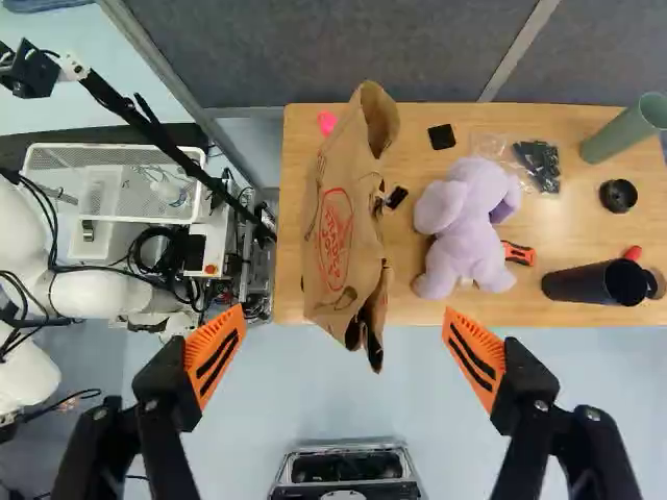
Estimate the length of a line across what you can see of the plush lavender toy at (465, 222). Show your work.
Actual span ~ 25.5 cm
Edges: (465, 281), (467, 156)
Span in the image = sqrt((467 - 465)**2 + (281 - 156)**2) = 125 px
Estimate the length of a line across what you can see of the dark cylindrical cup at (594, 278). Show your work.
Actual span ~ 7.4 cm
Edges: (594, 264), (594, 302)
Span in the image = 302 - 264 = 38 px
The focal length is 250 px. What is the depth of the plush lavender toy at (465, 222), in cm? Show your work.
Distance = focal length * actual span / span in the image = 250 * 25.5 / 125 = 51.0 cm
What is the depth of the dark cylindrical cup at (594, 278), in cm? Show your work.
Distance = focal length * actual span / span in the image = 250 * 7.4 / 38 = 48.7 cm
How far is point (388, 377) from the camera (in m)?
1.219
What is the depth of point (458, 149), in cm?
65.8
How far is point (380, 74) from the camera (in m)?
0.634
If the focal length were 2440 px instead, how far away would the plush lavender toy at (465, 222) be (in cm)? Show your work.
Distance = focal length * actual span / span in the image = 2440 * 25.5 / 125 = 497.8 cm
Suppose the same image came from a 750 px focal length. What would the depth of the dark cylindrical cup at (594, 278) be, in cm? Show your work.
Distance = focal length * actual span / span in the image = 750 * 7.4 / 38 = 146.1 cm
